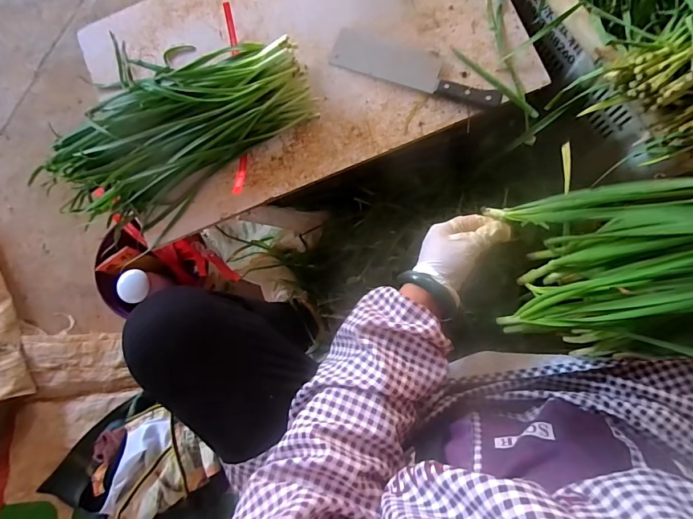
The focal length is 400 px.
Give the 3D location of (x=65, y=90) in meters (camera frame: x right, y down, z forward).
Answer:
(-0.769, -0.463, 1.080)

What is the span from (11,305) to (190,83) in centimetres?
83.4

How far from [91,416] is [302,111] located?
82.9 centimetres

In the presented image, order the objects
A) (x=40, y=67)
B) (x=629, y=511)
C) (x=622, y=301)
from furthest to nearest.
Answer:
(x=40, y=67) > (x=622, y=301) > (x=629, y=511)

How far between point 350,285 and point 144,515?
0.60m

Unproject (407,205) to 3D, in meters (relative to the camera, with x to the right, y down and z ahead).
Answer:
(0.114, -0.100, 0.737)

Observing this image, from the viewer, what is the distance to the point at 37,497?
34.45 inches

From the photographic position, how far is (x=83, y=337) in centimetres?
91.5

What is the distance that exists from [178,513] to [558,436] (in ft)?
2.57

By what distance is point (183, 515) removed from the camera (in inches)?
31.72

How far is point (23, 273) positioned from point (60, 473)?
0.51 metres

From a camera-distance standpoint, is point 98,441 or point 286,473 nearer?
point 286,473

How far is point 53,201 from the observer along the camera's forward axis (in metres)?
0.99

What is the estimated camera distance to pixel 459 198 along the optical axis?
73.3cm

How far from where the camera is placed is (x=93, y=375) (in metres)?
0.90

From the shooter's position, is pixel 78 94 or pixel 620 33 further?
pixel 78 94

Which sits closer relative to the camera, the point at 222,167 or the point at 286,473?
the point at 286,473

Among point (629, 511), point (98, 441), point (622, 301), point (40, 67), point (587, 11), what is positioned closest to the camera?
point (629, 511)

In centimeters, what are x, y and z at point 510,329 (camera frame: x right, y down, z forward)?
(17.5, 7.5, 42.2)

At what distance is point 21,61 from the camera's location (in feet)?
3.64

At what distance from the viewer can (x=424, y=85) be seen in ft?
2.00

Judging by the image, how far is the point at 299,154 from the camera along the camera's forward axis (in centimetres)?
62.3

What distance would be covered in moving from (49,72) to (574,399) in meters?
1.40
